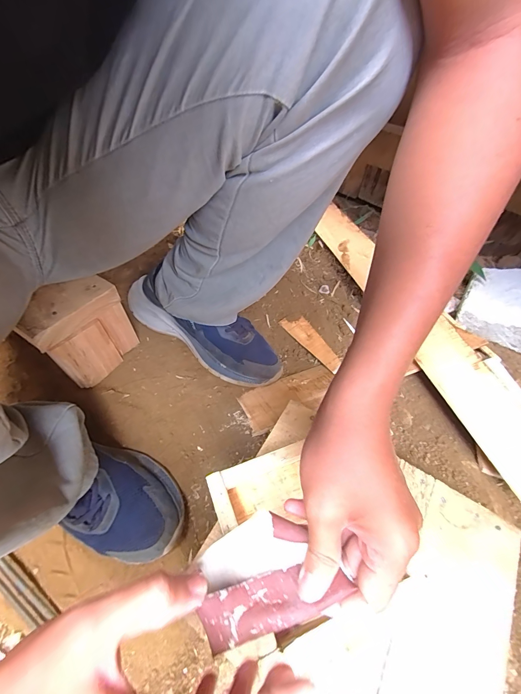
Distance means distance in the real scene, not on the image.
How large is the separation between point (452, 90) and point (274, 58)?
0.360ft

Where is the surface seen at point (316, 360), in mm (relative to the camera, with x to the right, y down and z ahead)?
(101, 25, 572)

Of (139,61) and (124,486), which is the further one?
(124,486)

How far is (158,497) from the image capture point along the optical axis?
0.368m

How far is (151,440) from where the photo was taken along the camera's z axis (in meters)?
0.434

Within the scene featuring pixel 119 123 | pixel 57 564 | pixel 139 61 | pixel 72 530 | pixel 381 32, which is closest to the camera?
pixel 381 32

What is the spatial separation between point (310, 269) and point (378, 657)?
0.645m

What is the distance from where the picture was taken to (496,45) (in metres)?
0.177

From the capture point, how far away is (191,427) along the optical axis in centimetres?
44.9

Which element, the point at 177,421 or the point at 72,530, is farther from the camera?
the point at 177,421

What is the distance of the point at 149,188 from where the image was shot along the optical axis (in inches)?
10.74

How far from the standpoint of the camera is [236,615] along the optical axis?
203 millimetres

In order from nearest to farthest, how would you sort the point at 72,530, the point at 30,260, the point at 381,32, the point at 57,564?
1. the point at 381,32
2. the point at 30,260
3. the point at 72,530
4. the point at 57,564

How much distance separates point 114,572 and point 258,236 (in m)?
0.431

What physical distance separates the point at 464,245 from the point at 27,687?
12.59 inches

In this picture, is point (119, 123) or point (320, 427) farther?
point (119, 123)

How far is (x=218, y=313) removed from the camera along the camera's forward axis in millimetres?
443

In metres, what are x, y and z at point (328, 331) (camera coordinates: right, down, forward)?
(0.126, -0.029, 0.591)

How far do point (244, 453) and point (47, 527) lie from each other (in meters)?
0.246

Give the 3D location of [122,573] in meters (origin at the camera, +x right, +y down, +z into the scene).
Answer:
(-0.165, 0.272, 0.380)

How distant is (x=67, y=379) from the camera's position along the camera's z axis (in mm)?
474

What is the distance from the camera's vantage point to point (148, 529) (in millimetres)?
352

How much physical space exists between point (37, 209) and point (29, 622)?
45.9 centimetres
